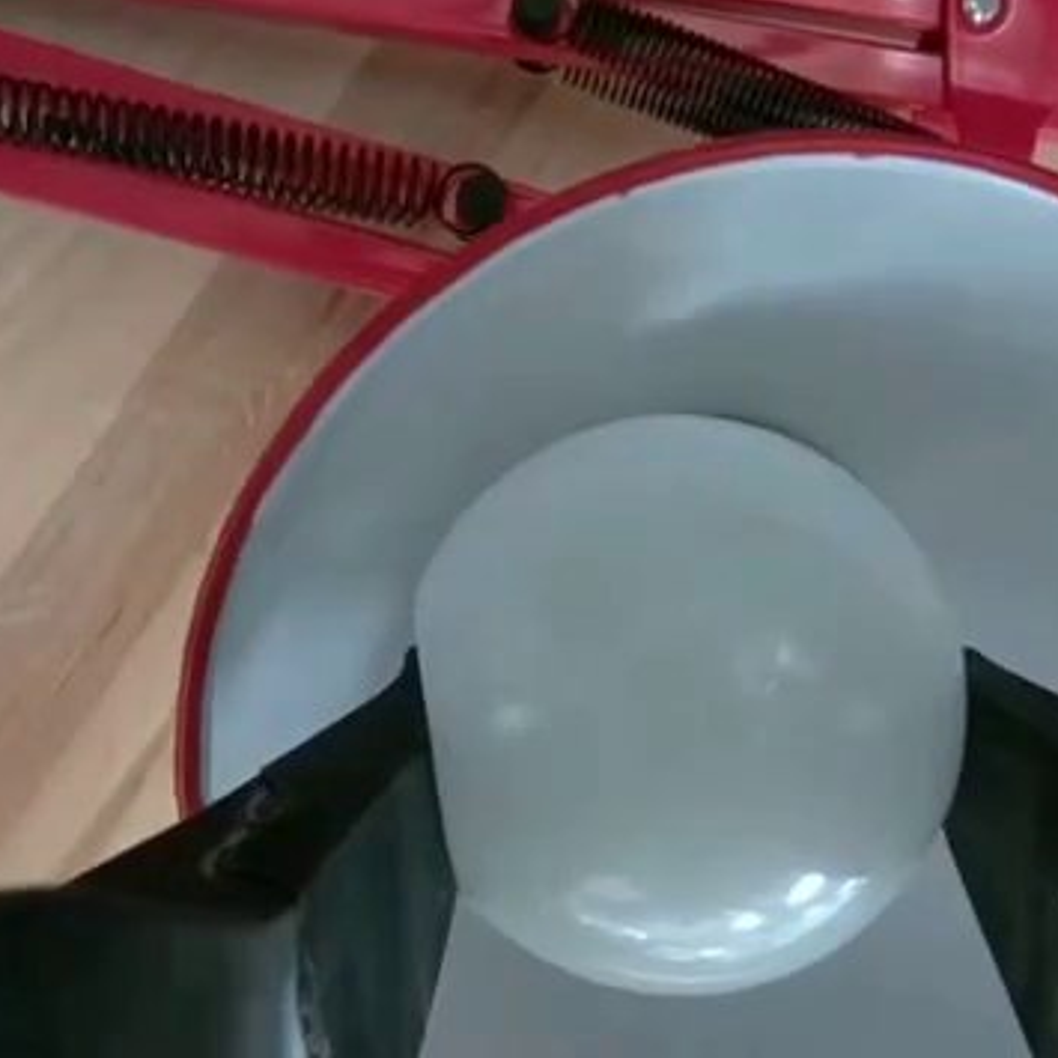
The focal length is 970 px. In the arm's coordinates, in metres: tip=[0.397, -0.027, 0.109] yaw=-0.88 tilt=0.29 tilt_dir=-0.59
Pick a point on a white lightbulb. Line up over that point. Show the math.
White lightbulb: at (689, 731)
Spot straight below the gripper: (705, 691)
Gap right in the picture ~ -0.009 m
Gap up in the picture ~ 0.005 m, ignoring height (the point only appears below the landing spot because of the viewpoint)
Picture right, in the arm's axes = (cos(yaw), sin(yaw)) = (cos(-0.88), sin(-0.88)) = (0.637, -0.771)
Picture up, in the arm's axes = (-sin(yaw), cos(yaw)) = (0.771, 0.637)
Move = gap right * picture right + gap up * picture up = -0.009 * (0.637, -0.771) + 0.005 * (0.771, 0.637) = (-0.002, 0.010) m
New position = tip + move = (0.397, -0.027) + (-0.002, 0.010) = (0.395, -0.017) m
Length of the move = sqrt((-0.002)**2 + 0.010**2) = 0.010 m
Lined up to begin with (within 0.02 m)? 0.010 < 0.02, so yes
